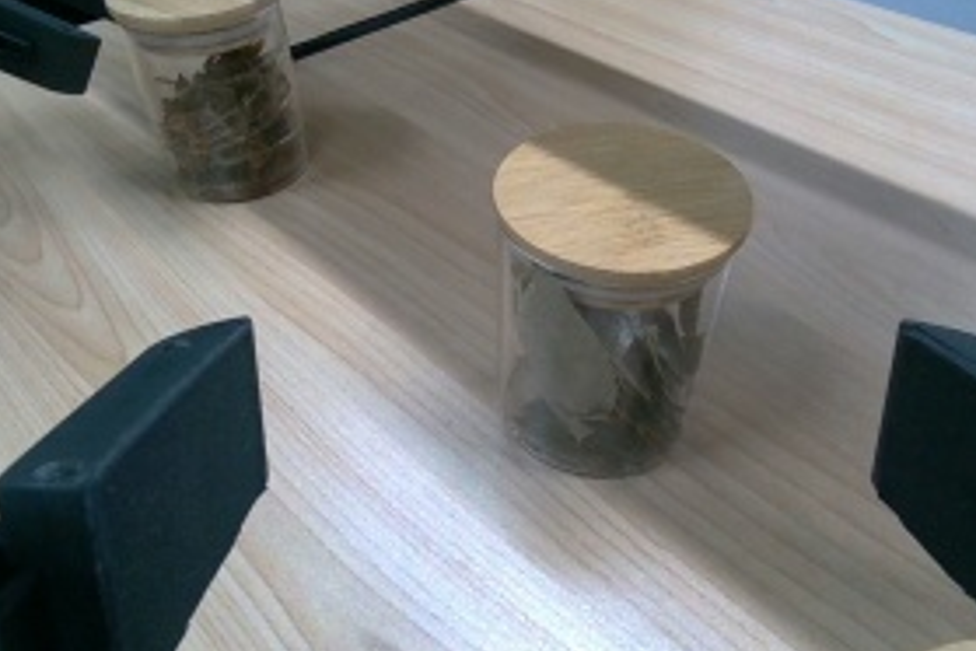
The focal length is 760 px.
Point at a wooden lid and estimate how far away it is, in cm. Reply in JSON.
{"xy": [624, 201], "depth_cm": 19.5}
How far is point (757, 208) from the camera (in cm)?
33.6
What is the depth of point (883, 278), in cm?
30.3
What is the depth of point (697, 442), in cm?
24.5
